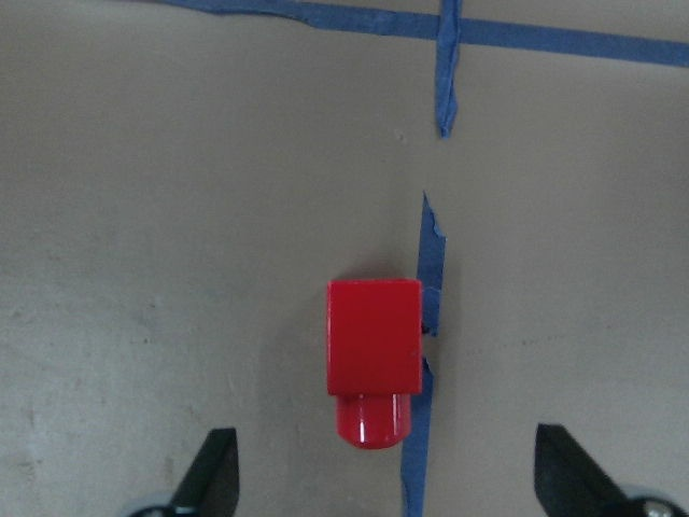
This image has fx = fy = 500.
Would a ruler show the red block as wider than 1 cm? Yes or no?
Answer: yes
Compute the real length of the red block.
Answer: 5.6 cm
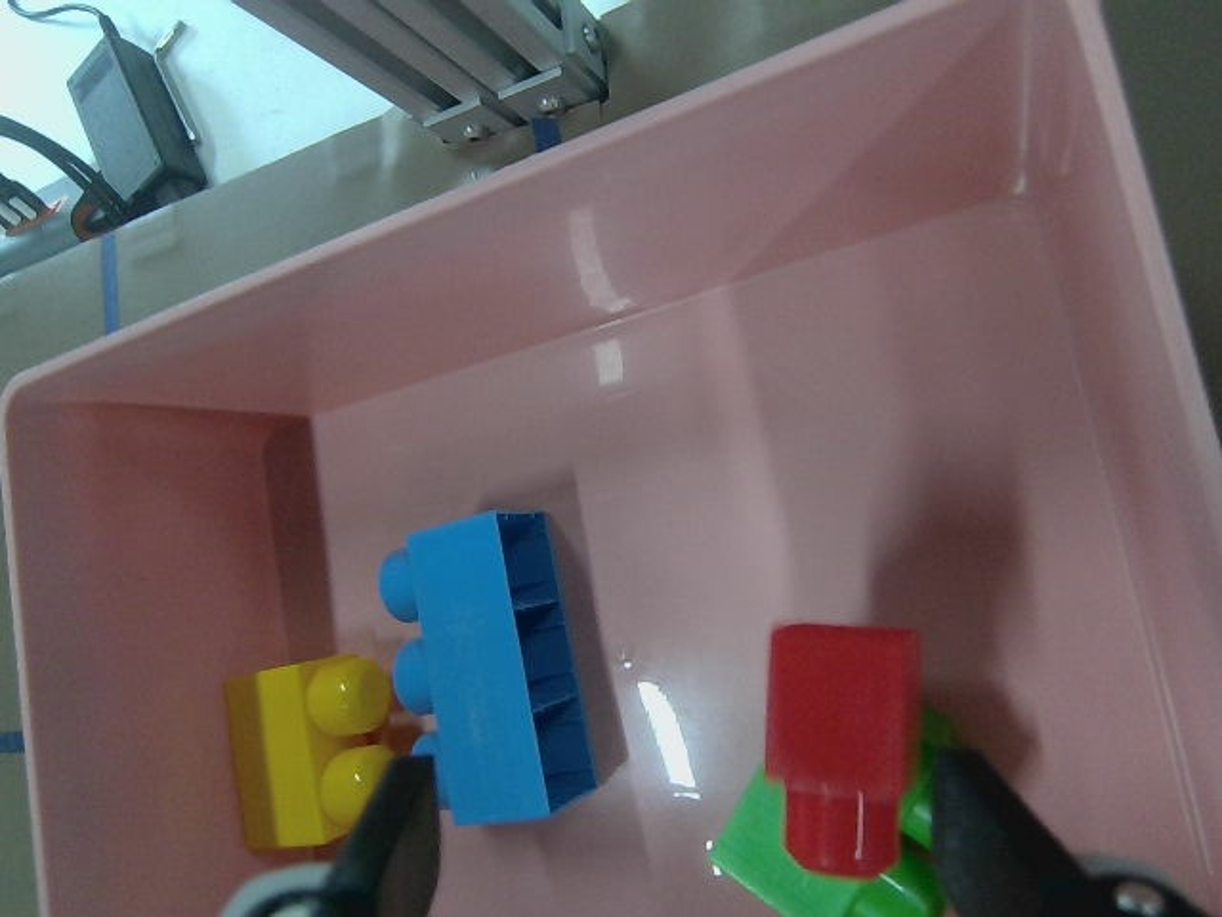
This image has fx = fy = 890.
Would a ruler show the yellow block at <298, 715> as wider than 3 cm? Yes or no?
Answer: yes
